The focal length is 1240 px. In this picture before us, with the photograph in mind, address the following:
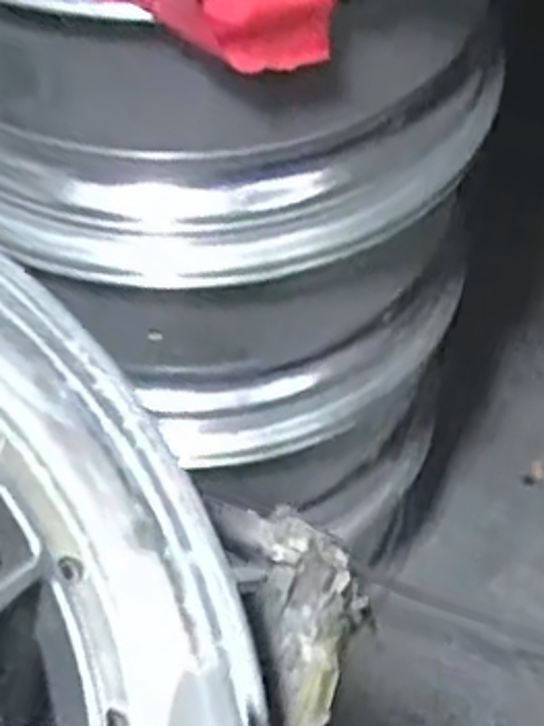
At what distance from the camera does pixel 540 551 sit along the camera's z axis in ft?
4.498

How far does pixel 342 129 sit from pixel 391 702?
2.208ft

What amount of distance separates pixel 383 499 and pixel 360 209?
464 millimetres

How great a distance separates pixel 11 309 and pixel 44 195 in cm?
33.1

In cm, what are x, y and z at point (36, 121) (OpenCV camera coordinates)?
(-14.9, -15.3, 77.8)

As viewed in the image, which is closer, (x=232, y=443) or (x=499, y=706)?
(x=232, y=443)

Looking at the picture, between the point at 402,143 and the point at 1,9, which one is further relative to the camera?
the point at 402,143

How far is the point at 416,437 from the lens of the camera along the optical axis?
1262mm

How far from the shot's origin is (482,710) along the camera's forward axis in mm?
1289

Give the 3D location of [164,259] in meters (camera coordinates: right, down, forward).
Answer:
(-0.074, -0.071, 0.848)

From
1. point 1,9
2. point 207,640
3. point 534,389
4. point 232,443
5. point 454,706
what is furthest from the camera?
point 534,389

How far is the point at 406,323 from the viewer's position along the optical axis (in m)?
1.114

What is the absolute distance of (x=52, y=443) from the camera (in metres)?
0.542

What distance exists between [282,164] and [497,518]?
2.265 ft

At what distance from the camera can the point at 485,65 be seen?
86.9 centimetres

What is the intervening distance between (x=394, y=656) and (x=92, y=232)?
25.37 inches

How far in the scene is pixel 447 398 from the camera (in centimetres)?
143.7

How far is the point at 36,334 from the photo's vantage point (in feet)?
1.712

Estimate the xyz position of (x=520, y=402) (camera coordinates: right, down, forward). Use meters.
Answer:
(0.293, 0.046, 1.460)

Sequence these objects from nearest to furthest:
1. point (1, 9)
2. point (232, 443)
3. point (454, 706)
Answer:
1. point (1, 9)
2. point (232, 443)
3. point (454, 706)

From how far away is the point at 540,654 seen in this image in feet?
4.364

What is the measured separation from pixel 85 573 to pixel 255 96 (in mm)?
341

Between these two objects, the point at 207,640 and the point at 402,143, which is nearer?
the point at 207,640
